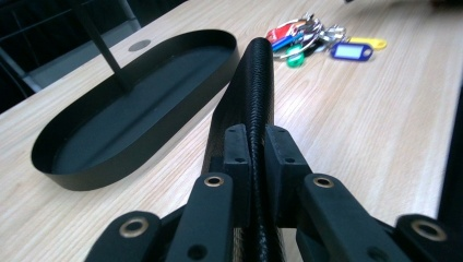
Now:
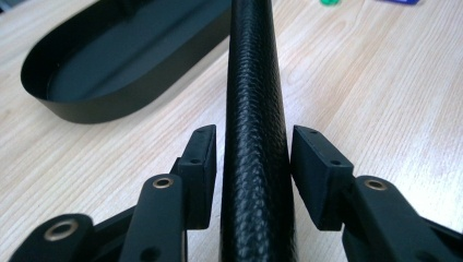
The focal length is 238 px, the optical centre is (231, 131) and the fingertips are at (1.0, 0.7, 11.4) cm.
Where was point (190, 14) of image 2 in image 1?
[179, 85]
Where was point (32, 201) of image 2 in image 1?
out of view
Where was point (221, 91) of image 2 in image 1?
[200, 151]
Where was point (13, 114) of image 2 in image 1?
[23, 186]
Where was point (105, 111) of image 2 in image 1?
[100, 178]
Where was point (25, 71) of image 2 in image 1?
[36, 147]
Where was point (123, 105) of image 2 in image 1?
[116, 170]
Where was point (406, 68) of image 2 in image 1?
[362, 117]
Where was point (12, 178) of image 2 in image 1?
[12, 248]
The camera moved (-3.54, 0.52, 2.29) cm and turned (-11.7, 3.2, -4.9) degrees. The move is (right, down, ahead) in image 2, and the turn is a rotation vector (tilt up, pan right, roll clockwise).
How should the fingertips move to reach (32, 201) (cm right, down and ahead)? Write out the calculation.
Match in image 1: out of view, so can't triangulate
Depth ≈ 17.8 cm
Right of the camera ≈ -15.1 cm
Down from the camera ≈ 5.3 cm
From the fingertips = (right, down, depth) - fingertips = (-15.1, 5.3, 17.8) - (1.0, 0.7, 11.4) = (-16.1, 4.6, 6.4) cm
Between the fingers? no
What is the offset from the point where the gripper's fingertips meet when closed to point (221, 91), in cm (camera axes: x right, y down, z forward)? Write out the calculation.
Match in image 1: (200, 151)
Lens distortion: small
Without the rotation = (200, 151) rotated by (11.7, -3.2, 4.9) degrees = (187, 99)
Shift in x = 187 - 221 = -34 px
Pixels from centre = 187 - 231 = -44 px
Depth = (focal length × move right - pixels from centre × move ahead) / shift = (238 × (-3.54) - (-44) × 2.29) / (-34) = (-842.52 - (-100.76)) / (-34) = -741.76 / (-34) = 21.8 cm
Right of the camera = (x - centre x) × depth / focal length = (221 - 231) × 21.8 / 238 = -0.9 cm
Down from the camera = (y - centre y) × depth / focal length = (91 - 131) × 21.8 / 238 = -3.7 cm
From the fingertips = (right, down, depth) - fingertips = (-0.9, -3.7, 21.8) - (1.0, 0.7, 11.4) = (-1.9, -4.4, 10.4) cm
Between the fingers? no
